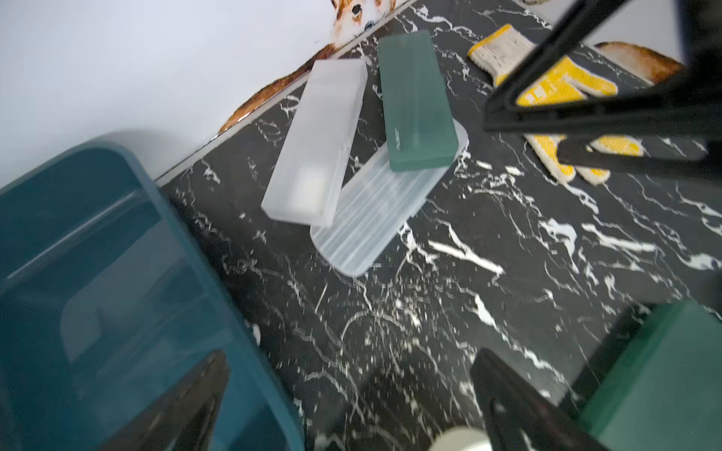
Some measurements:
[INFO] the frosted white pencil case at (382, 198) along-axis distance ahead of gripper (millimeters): 196
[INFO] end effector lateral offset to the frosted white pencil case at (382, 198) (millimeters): right by 32
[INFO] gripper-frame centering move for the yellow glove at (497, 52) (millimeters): right by 200 and up by 124
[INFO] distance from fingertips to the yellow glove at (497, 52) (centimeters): 41.9
